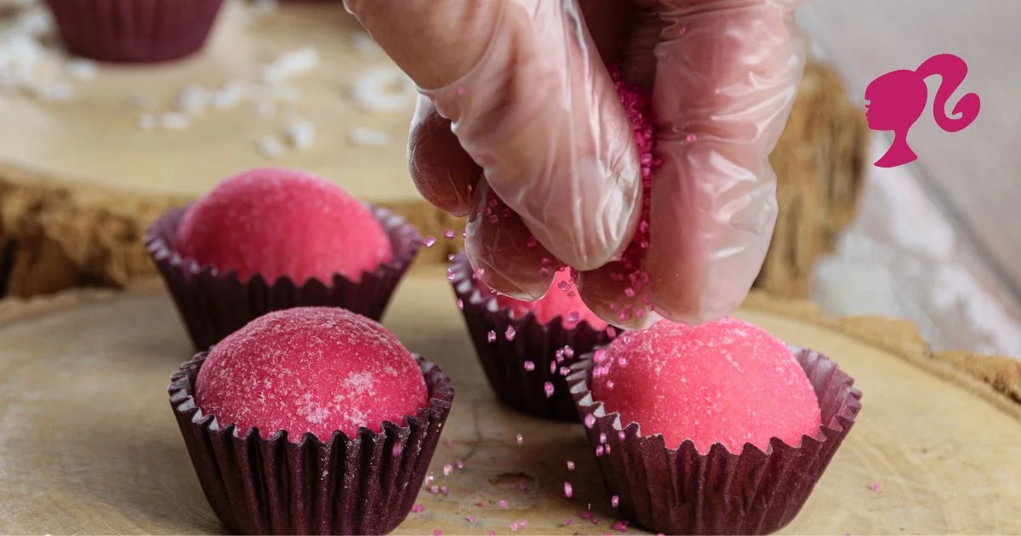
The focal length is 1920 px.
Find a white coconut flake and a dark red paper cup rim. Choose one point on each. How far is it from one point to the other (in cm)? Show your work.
White coconut flake: pixel (384, 90), depth: about 40.5 cm
Dark red paper cup rim: pixel (383, 270), depth: about 28.7 cm
Offset in the image plane: about 3.9 cm
Depth offset = 40.5 - 28.7 = 11.8 cm
Distance = sqrt(offset in the image plane^2 + depth offset^2) = sqrt(3.9^2 + 11.8^2) = 12.4 cm
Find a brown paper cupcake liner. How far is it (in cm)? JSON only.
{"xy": [257, 295], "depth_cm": 28.3}
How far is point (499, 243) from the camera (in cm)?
21.6
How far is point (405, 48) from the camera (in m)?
0.20
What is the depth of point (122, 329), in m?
0.30
